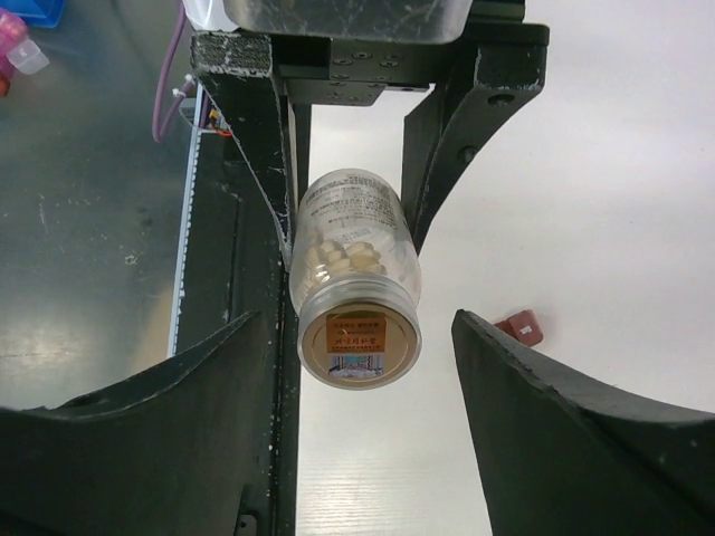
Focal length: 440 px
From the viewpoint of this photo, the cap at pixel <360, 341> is fourteen centimetres away.
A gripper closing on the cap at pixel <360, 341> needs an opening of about four centimetres.
